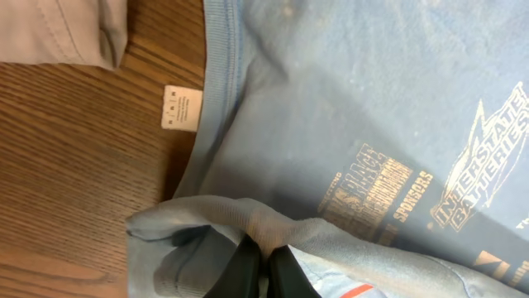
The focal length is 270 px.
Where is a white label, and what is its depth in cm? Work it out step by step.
Location: (179, 108)
Edges: (179, 130), (183, 86)
Span in pixels = √((183 - 179)² + (130 - 86)²) = 44 px
Real span ≈ 2.7 cm
Distance = focal length × real span / span in pixels = 270 × 2.7 / 44 = 16.6 cm
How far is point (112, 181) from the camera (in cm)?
17.5
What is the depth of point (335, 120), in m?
0.187
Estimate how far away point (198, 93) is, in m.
0.168
